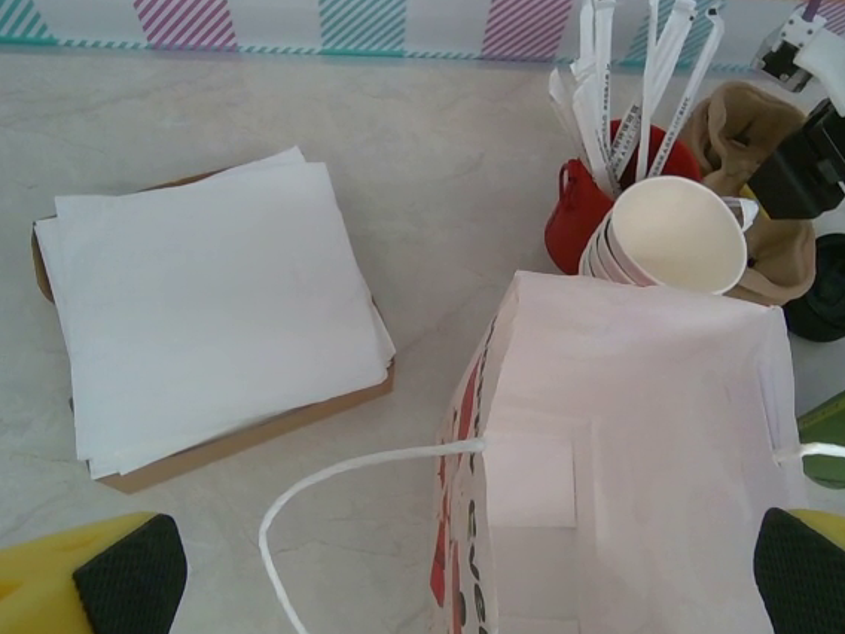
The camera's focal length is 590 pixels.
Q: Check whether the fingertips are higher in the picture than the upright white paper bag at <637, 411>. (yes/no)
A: no
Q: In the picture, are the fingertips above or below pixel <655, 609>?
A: above
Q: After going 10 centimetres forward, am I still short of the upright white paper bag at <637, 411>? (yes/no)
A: yes
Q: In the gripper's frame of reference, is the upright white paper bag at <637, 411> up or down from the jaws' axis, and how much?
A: down: 12.8 centimetres
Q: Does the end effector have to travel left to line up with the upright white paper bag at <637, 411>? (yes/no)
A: no
